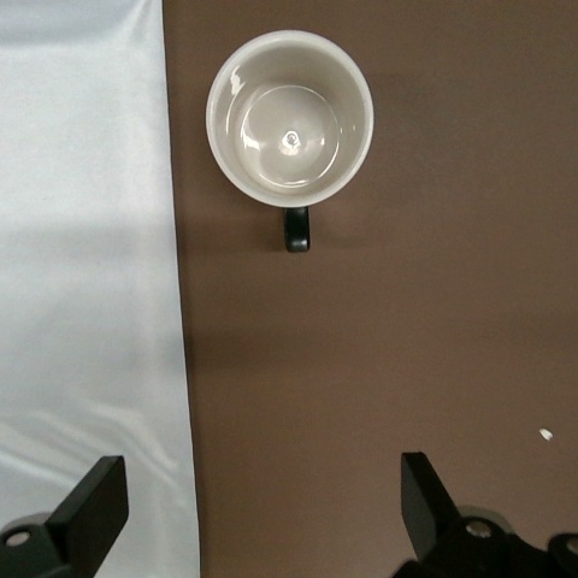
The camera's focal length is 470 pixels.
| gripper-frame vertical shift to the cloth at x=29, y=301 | up 3.1 cm |
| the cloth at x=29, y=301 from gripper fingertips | 26.5 cm |
